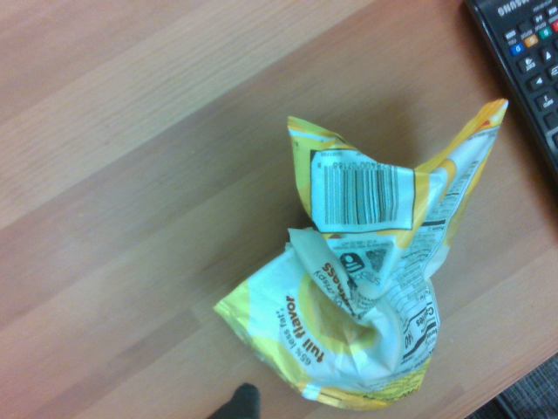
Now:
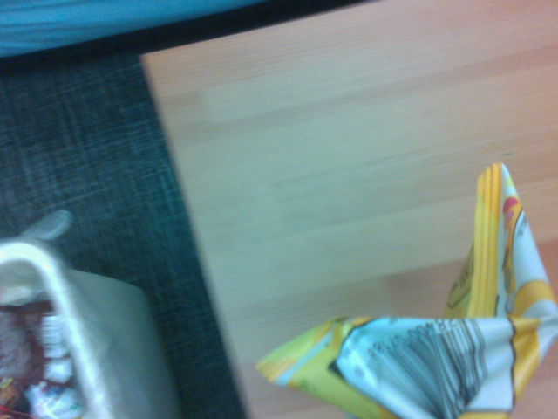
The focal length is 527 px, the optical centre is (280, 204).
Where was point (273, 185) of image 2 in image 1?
out of view
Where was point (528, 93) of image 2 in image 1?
out of view
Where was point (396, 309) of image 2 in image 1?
out of view
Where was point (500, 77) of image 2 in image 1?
out of view
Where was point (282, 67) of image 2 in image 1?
out of view
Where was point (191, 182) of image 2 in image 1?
out of view
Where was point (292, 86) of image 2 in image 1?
out of view
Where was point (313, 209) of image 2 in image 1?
out of view
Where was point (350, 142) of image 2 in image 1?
out of view
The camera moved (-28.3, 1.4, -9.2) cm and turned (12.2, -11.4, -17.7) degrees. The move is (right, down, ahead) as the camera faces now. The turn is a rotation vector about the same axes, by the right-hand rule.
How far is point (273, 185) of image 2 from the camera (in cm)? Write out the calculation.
Same point in image 1: out of view, so can't triangulate
Estimated depth ≈ 37.1 cm
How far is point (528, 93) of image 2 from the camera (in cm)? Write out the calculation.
Same point in image 1: out of view, so can't triangulate
Estimated depth ≈ 37.4 cm
